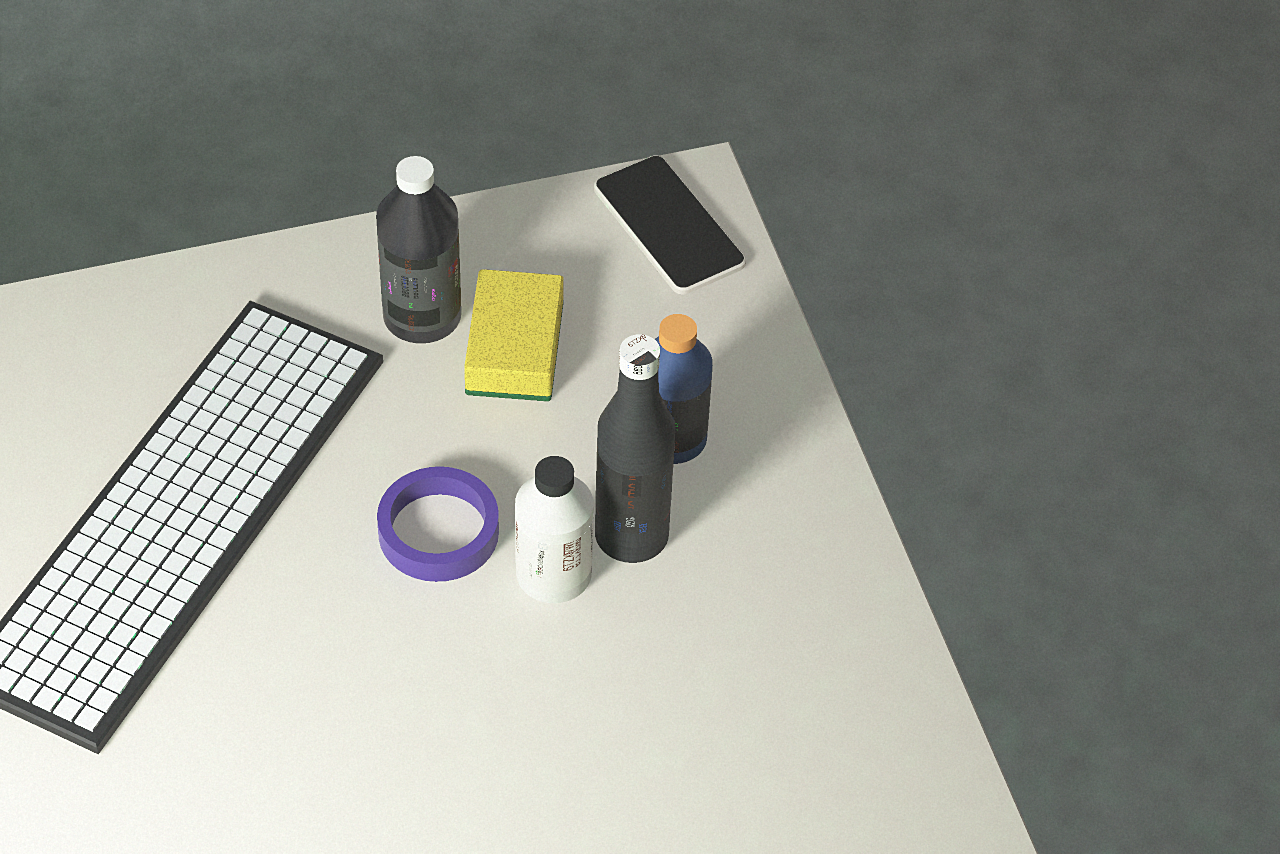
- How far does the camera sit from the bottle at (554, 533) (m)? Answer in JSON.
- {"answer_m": 2.14}
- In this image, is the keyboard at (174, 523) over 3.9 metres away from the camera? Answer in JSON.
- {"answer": false}
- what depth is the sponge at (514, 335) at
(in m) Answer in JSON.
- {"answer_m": 2.34}
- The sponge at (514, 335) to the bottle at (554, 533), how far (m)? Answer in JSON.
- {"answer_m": 0.25}
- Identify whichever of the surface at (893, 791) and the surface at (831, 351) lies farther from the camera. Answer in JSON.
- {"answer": "surface at (831, 351)"}
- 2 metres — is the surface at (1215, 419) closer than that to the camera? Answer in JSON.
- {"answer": false}
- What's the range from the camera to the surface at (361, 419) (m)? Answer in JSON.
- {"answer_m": 2.32}
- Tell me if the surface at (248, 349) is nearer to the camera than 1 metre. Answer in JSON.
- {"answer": false}
